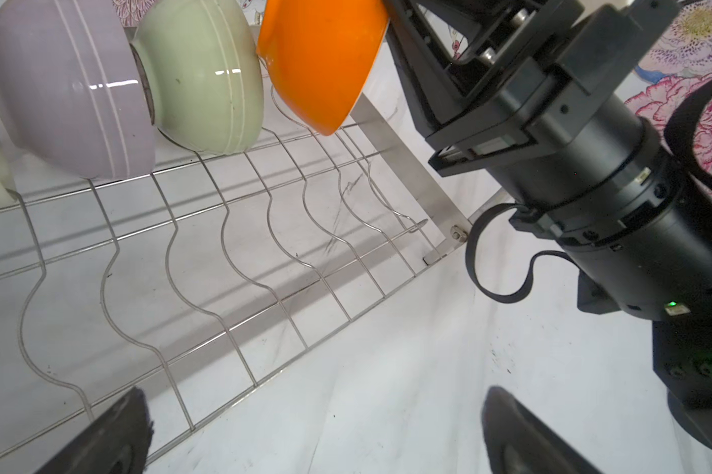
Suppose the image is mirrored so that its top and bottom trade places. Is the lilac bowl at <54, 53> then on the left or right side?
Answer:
left
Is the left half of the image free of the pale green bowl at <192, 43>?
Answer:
no
